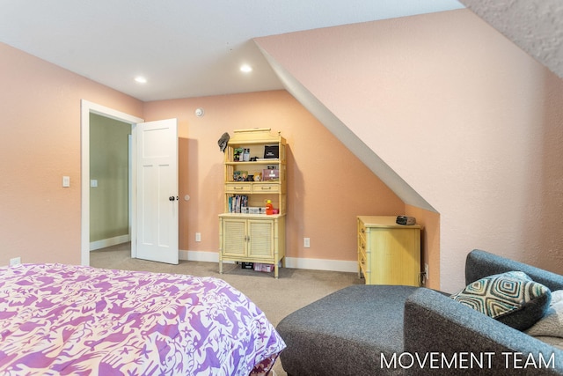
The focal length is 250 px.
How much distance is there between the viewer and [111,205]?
466 cm

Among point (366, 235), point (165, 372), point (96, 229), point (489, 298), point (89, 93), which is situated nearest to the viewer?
point (165, 372)

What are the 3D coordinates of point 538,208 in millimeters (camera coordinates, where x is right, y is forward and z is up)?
(1740, 1724, -137)

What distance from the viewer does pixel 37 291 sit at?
108 centimetres

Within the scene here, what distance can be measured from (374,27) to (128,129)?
479 centimetres

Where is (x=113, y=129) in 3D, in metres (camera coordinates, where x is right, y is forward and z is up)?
(-3.08, 4.66, 1.06)

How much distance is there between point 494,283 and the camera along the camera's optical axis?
42.3 inches

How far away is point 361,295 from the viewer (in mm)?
1641

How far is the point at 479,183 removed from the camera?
179 cm

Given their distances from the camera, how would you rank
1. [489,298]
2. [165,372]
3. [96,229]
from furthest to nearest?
[96,229] → [489,298] → [165,372]

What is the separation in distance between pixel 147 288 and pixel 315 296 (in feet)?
5.89

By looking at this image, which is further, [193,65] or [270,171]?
[270,171]

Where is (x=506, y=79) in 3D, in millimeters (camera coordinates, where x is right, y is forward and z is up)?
(1543, 1750, 743)

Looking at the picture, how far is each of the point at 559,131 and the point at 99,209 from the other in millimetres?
5758

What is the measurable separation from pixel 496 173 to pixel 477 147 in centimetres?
22

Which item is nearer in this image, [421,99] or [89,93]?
[421,99]

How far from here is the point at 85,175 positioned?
2.98 m

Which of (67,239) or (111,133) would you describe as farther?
(111,133)

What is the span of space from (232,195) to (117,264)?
184 cm

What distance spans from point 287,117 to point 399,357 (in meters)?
2.91

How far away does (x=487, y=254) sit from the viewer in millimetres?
1523

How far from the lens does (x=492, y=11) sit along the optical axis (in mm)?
414

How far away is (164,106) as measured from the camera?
3.83 meters
